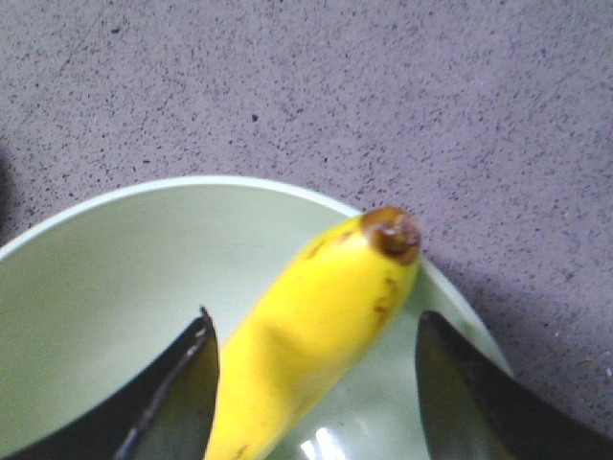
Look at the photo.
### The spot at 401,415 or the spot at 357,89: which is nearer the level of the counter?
spot at 357,89

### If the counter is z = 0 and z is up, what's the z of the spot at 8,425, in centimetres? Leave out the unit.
5.0

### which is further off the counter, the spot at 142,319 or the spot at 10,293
spot at 10,293

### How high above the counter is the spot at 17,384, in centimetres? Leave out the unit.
5.4

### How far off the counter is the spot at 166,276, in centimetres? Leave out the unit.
5.3

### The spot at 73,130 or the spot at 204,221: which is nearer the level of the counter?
spot at 73,130

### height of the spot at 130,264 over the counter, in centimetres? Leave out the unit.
6.2

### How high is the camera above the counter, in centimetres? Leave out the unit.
23.7

